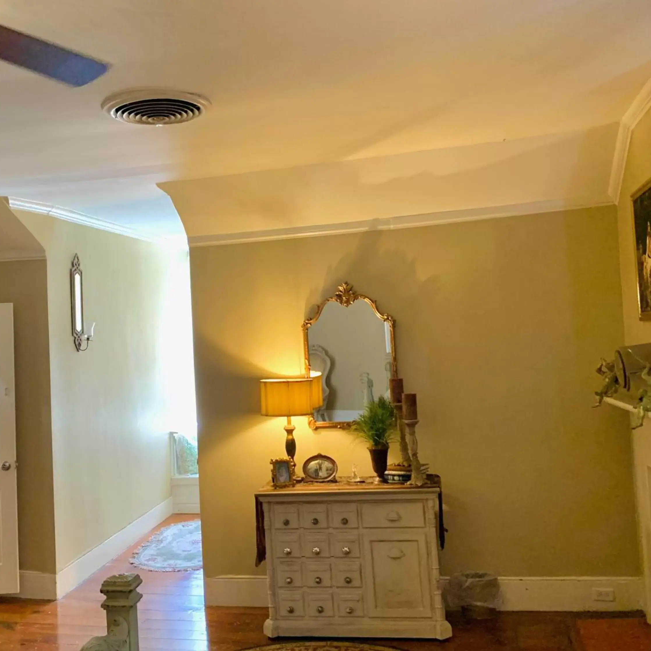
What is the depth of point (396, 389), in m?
3.969
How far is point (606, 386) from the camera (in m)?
3.398
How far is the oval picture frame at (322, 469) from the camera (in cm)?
408.2
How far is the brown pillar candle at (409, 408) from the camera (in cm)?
376.8
